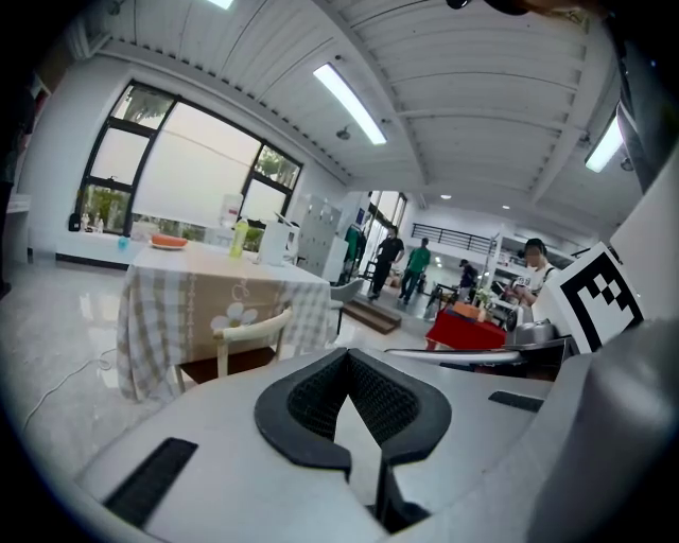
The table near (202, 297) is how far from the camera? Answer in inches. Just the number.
14.9
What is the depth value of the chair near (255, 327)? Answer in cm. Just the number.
40.3
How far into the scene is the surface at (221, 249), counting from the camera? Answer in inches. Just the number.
29.0
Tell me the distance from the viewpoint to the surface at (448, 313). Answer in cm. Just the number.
108.2
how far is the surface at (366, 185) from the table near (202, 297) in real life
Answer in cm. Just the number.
381.5
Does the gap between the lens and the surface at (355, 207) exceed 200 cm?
Yep.
